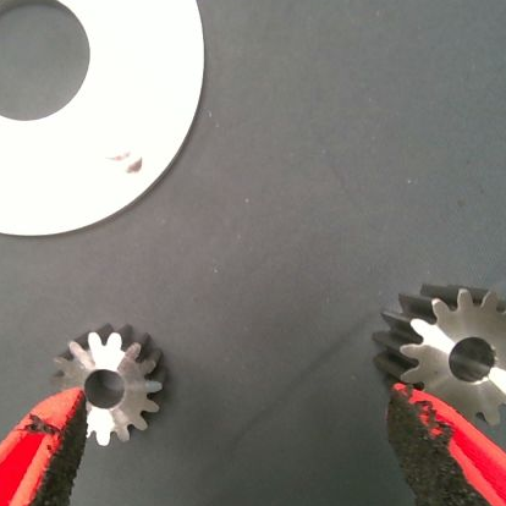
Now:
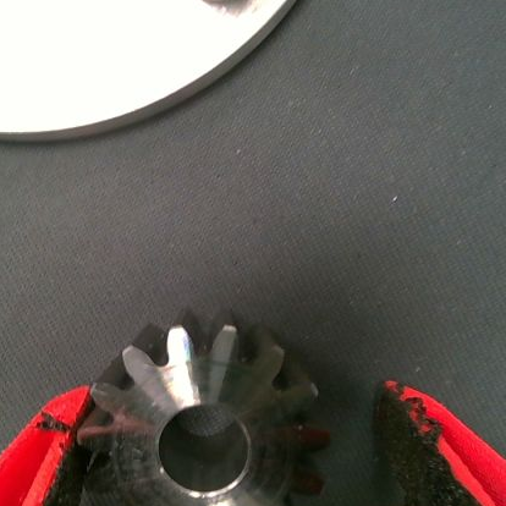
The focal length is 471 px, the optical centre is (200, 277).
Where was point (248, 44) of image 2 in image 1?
[141, 194]
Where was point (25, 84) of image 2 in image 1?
[29, 210]
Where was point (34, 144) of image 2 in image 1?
[33, 237]
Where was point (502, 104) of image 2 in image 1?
[271, 225]
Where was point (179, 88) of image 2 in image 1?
[105, 215]
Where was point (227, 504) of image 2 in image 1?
[114, 412]
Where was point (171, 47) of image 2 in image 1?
[102, 195]
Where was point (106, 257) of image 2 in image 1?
[68, 295]
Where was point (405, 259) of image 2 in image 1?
[220, 301]
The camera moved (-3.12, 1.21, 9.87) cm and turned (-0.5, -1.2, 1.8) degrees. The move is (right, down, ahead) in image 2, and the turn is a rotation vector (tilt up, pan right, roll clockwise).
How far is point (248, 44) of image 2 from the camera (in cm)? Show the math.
Same point in image 1: (141, 194)
Lens distortion: small
Corrected for the turn = (141, 194) rotated by (0.5, 1.2, -1.8) degrees = (148, 192)
Parallax in y = 192 - 44 = 148 px
Pixels from centre = 192 - 277 = -85 px
Depth = (focal length × move down - pixels from centre × move ahead) / parallax = (471 × 1.21 - (-85) × 9.87) / 148 = (569.91 - (-838.95)) / 148 = 1408.86 / 148 = 9.5 cm
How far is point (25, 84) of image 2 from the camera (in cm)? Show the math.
Same point in image 1: (29, 210)
Lens distortion: small
Corrected for the turn = (29, 210) rotated by (0.5, 1.2, -1.8) degrees = (38, 212)
Parallax in y = 212 - 84 = 128 px
Pixels from centre = 212 - 277 = -65 px
Depth = (focal length × move down - pixels from centre × move ahead) / parallax = (471 × 1.21 - (-65) × 9.87) / 128 = (569.91 - (-641.55)) / 128 = 1211.46 / 128 = 9.5 cm
